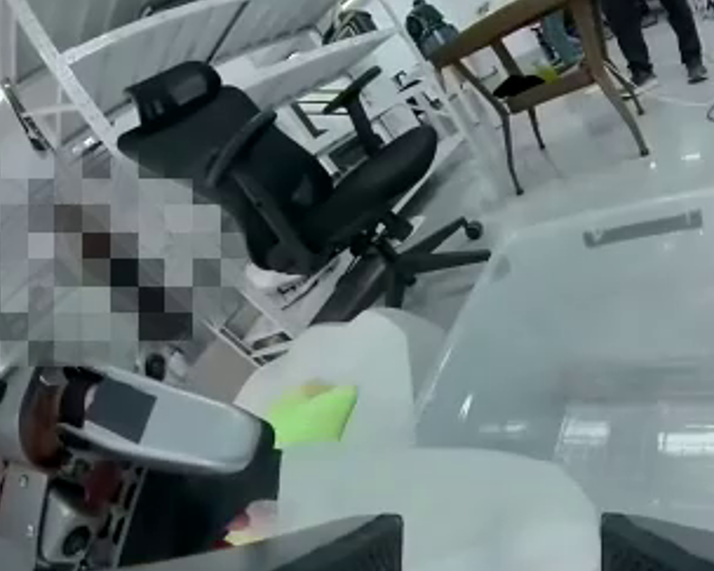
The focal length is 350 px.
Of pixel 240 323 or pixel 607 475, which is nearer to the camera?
pixel 607 475

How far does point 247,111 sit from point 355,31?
1348mm

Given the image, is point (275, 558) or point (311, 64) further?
point (311, 64)

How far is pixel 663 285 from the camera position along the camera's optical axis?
0.383m

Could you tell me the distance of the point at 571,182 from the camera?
1.202m

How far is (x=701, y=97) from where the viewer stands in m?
1.056

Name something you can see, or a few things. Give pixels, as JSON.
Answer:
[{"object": "white pillow", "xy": [461, 508]}]

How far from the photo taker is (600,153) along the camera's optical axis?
1.230 m

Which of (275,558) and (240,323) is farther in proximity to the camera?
(240,323)

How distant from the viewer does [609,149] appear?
1216 mm

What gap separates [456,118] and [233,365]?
221.4 cm

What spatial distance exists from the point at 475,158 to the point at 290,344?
1.716 meters

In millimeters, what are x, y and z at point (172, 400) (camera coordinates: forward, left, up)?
(131, 69, -39)

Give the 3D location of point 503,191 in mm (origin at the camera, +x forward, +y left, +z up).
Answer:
(1554, -650, 457)

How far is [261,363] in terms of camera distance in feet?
6.245

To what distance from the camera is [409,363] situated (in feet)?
1.746

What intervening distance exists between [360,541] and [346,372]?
619 mm

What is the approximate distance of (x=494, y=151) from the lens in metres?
2.170
